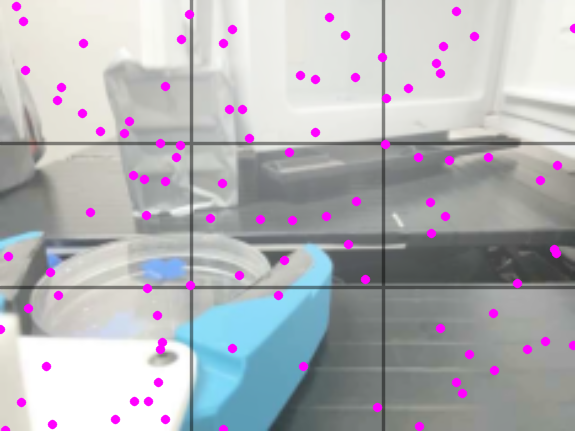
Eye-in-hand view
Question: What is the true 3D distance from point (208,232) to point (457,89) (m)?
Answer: roughly 0.382 m

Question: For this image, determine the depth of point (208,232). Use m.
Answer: roughly 0.285 m

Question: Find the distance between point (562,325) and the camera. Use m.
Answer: roughly 0.165 m

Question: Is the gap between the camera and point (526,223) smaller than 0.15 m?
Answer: no

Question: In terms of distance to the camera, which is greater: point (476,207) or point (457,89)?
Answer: point (457,89)

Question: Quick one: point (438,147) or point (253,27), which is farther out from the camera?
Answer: point (438,147)

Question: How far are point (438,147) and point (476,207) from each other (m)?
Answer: roughly 0.156 m

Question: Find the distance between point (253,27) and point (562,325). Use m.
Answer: roughly 0.284 m

